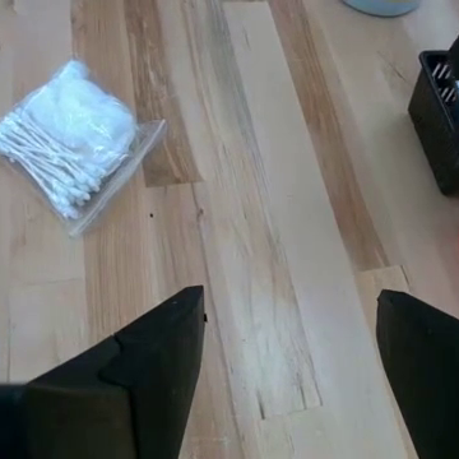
[request] Need to move the gripper toward the white cotton-swab sachet — which way sideways should it go?
[reply] left
[request] After a forward step of 10 cm, would the gripper's fingertips sit beyond the white cotton-swab sachet?
[reply] No.
